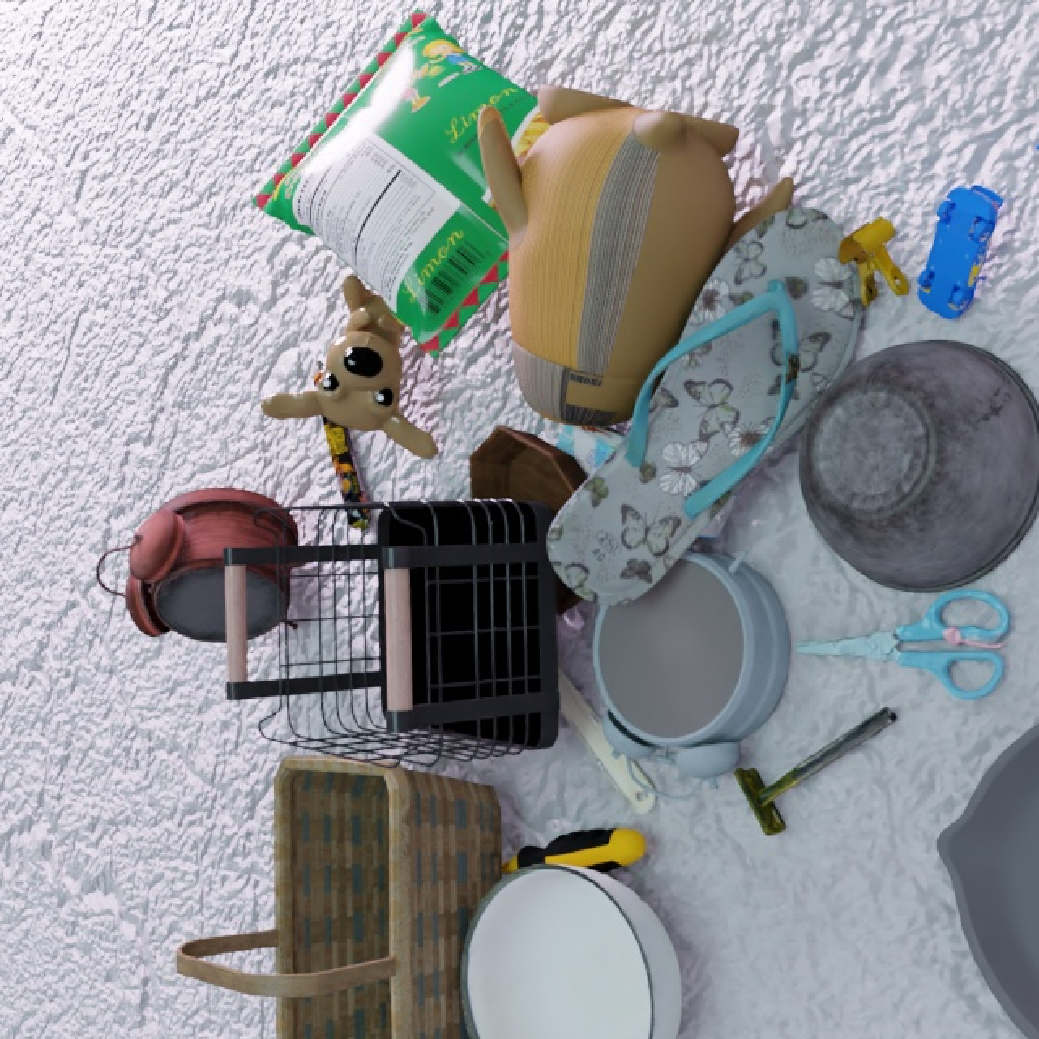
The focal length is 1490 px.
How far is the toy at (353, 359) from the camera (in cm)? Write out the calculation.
Edges: (350, 275), (433, 457)
Physical size across the line of sight ≈ 14.8 cm
Apparent size = √((433 - 350)² + (457 - 275)²) = 200 px
Distance = focal length × physical size / apparent size = 1490 × 14.8 / 200 = 110.3 cm
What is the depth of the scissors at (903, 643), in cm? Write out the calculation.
Edges: (802, 643), (986, 696)
Physical size across the line of sight ≈ 10.9 cm
Apparent size = √((986 - 802)² + (696 - 643)²) = 191 px
Distance = focal length × physical size / apparent size = 1490 × 10.9 / 191 = 85.0 cm
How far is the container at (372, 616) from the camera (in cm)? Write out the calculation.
Edges: (227, 639), (556, 639)
Physical size across the line of sight ≈ 21.8 cm
Apparent size = 556 - 227 = 329 px
Distance = focal length × physical size / apparent size = 1490 × 21.8 / 329 = 98.7 cm
